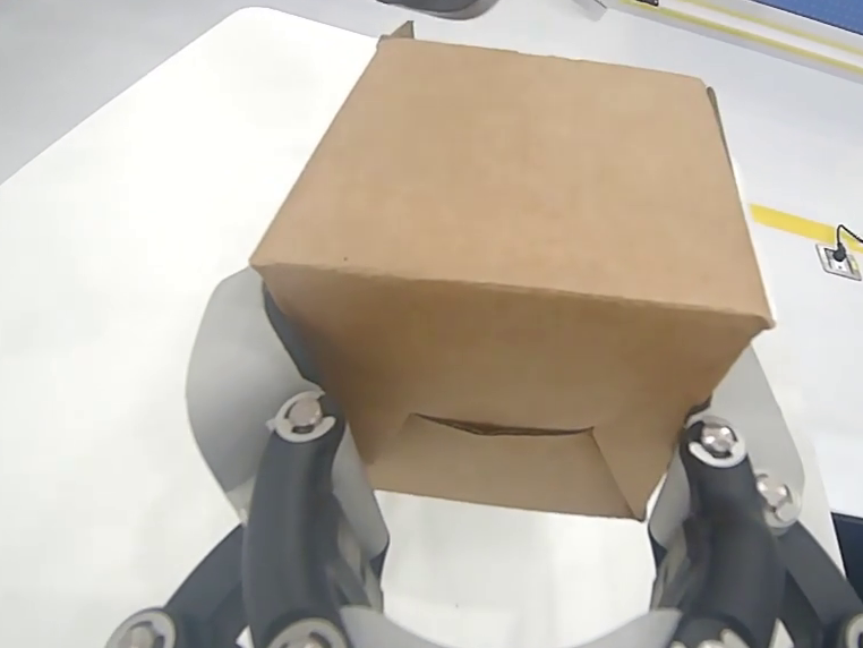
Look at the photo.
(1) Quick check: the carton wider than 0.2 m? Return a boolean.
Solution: False
